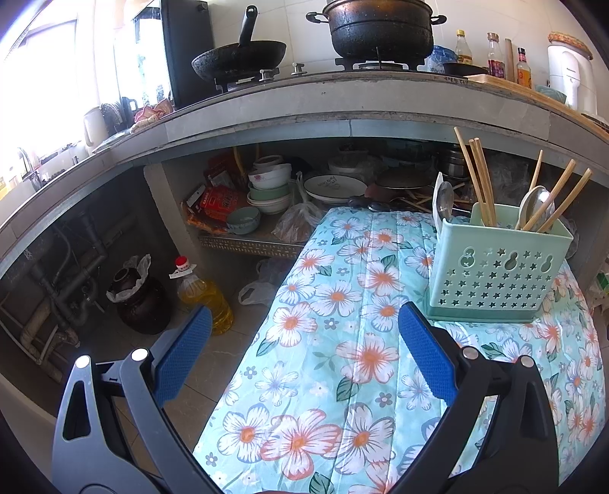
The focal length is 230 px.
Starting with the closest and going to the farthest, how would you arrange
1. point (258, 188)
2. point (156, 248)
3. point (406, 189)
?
1. point (406, 189)
2. point (258, 188)
3. point (156, 248)

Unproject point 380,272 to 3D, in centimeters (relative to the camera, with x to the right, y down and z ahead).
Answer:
(11.1, 4.6, 33.4)

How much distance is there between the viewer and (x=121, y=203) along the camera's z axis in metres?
1.020

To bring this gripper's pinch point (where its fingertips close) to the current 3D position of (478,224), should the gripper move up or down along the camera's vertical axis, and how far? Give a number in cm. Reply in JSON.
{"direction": "up", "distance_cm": 5.6}

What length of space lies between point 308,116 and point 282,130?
87 mm

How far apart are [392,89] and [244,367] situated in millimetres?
430

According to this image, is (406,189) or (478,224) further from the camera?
(406,189)

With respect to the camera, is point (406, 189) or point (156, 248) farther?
point (156, 248)

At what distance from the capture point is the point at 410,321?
0.093 metres

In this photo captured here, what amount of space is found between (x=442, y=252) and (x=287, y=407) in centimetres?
22.7

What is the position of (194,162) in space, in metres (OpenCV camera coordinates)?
(-0.391, -0.278, 0.719)

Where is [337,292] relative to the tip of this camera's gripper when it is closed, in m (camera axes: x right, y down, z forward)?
(0.043, 0.035, 0.183)

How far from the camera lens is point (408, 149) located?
26.39 inches

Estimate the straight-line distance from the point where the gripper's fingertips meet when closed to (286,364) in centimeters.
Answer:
14.8

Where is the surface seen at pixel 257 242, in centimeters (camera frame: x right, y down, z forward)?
(-14.6, 0.1, 68.5)

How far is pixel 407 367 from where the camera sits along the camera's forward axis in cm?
21.4

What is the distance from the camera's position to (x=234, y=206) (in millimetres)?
783

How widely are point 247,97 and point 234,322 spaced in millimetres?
820

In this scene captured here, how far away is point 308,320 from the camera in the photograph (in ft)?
0.919

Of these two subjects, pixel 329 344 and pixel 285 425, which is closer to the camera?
pixel 285 425

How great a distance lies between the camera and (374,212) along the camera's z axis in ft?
1.568

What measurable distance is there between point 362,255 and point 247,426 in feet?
0.977

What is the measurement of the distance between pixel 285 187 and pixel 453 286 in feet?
2.010

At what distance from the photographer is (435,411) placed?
6.36 inches

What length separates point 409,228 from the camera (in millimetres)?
415

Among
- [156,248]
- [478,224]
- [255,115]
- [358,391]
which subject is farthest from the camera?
[156,248]

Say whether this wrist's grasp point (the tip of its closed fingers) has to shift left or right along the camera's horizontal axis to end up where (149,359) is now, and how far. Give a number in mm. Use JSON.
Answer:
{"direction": "left", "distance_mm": 54}
